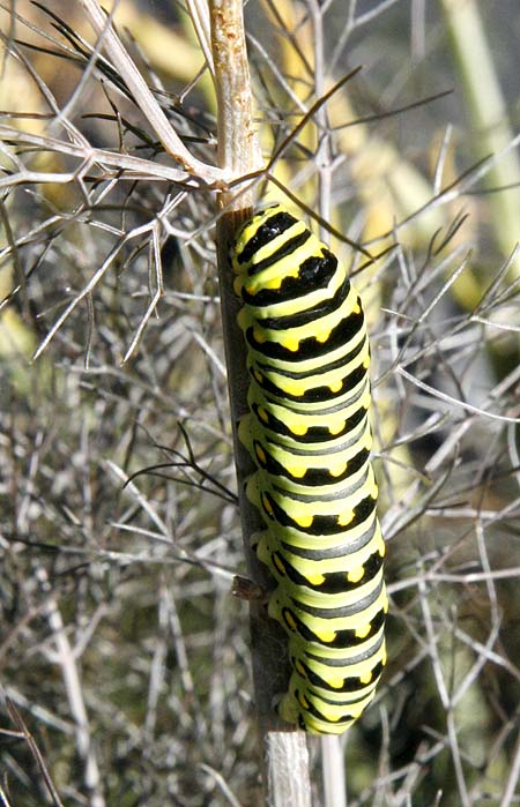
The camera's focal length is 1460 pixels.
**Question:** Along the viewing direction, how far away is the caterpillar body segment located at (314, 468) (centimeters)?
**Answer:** 12.1

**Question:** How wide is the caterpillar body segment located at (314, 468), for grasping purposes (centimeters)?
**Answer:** 1.0

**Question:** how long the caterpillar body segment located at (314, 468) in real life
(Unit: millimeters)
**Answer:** 44

